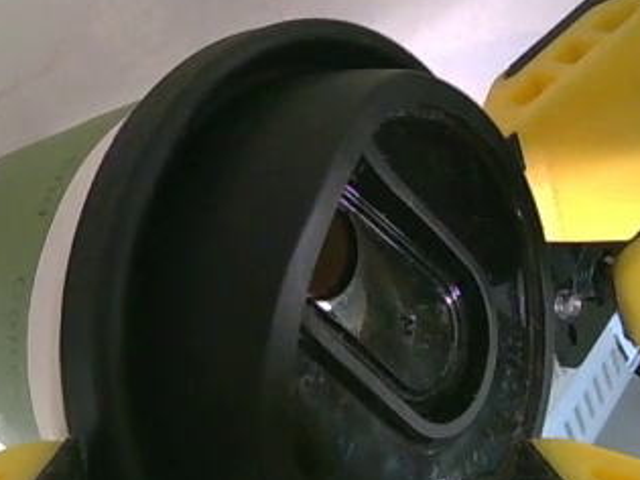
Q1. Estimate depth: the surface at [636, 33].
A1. 6.3 inches

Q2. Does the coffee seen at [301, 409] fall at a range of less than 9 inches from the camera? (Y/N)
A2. Y

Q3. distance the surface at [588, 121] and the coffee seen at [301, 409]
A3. 3.8 inches

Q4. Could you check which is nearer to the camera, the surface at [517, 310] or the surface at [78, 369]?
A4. the surface at [78, 369]

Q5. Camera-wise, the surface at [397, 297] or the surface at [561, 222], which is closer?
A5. the surface at [397, 297]

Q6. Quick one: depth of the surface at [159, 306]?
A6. 3.8 inches

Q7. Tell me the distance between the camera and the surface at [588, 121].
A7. 6.4 inches

